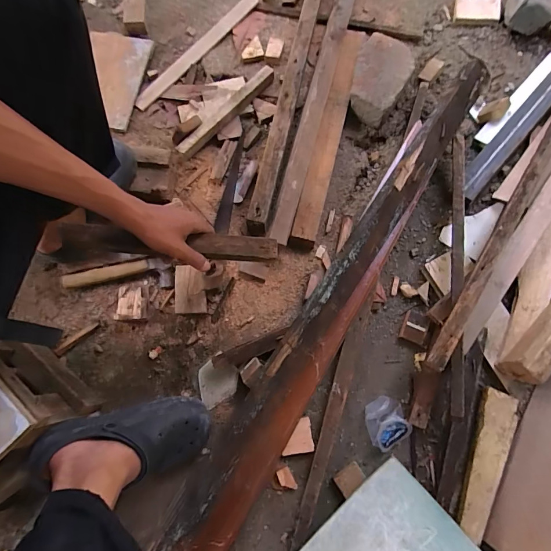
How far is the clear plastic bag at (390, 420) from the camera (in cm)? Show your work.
Edges: (374, 399), (396, 445)
Actual size ≈ 9.4 cm
Apparent size = √((396 - 374)² + (445 - 399)²) = 51 px
Focal length ≈ 350 px
Depth = focal length · actual size / apparent size = 350 · 9.4 / 51 = 64.5 cm
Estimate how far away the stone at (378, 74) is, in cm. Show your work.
Edges: (403, 42), (359, 119)
Actual size ≈ 21.3 cm
Apparent size = √((403 - 359)² + (119 - 42)²) = 89 px
Depth = focal length · actual size / apparent size = 350 · 21.3 / 89 = 83.8 cm
